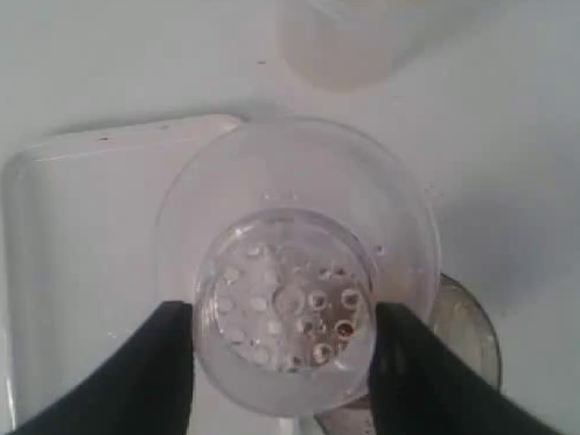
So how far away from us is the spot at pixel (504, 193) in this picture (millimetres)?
It's about 415 millimetres away.
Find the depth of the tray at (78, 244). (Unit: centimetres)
Roughly 39.2 centimetres.
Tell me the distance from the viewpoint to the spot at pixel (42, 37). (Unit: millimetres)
Depth: 408 millimetres.
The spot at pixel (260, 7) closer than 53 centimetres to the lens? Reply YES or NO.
YES
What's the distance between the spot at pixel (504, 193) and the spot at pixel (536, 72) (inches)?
Roughly 3.8 inches.
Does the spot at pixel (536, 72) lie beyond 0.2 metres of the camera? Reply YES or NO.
YES
